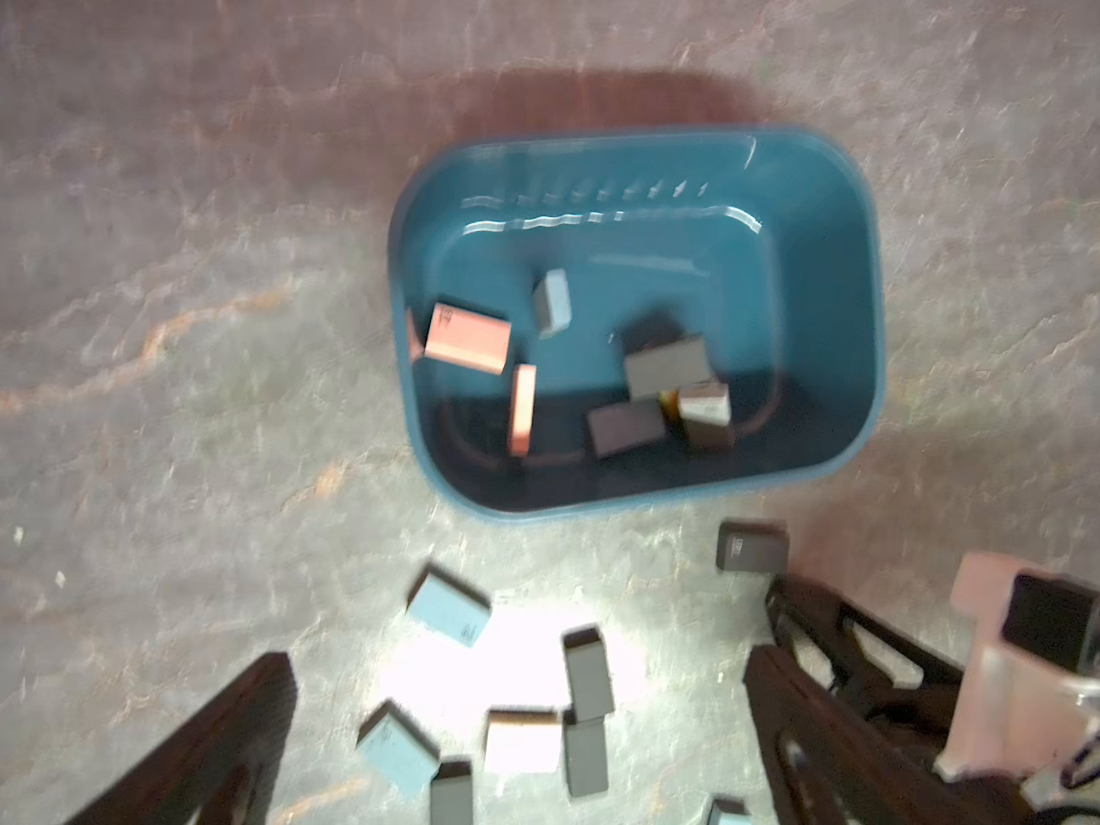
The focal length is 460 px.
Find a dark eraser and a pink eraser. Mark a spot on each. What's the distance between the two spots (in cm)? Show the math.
Dark eraser: at (751, 545), depth ≈ 29.6 cm
Pink eraser: at (466, 336), depth ≈ 25.6 cm
Difference in the image plane ≈ 21.3 cm
Depth difference = 29.6 − 25.6 = 4.0 cm
Distance = √(difference in the image plane² + depth difference²) = √(21.3² + 4.0²) = 21.7 cm
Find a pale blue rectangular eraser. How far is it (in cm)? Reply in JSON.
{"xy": [553, 290], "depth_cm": 23.2}
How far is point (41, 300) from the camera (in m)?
0.239
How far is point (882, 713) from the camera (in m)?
0.224
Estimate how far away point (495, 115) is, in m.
0.270
